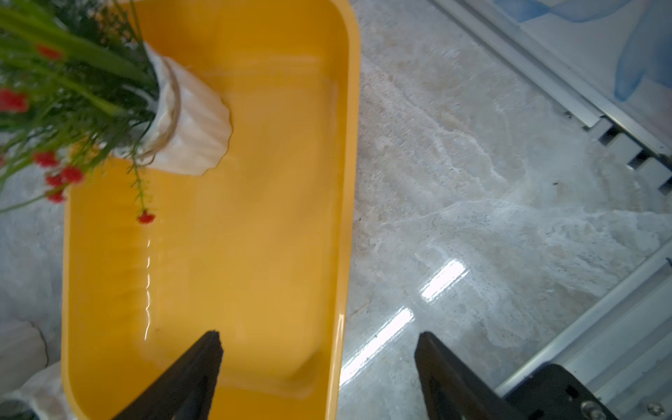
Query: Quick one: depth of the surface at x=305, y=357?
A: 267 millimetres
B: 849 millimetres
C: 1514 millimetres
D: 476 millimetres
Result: A
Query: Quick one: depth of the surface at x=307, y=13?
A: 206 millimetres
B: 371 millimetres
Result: A
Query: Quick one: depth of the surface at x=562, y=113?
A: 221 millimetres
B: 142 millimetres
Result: A
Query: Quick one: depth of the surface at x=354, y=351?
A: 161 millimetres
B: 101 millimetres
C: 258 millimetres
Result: C
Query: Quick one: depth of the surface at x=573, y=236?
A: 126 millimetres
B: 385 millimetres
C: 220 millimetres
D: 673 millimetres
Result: C
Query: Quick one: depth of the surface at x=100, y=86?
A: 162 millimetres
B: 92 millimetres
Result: A
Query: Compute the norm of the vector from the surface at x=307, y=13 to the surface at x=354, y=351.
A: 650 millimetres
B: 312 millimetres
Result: B
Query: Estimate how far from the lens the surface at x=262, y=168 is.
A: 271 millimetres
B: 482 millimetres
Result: A
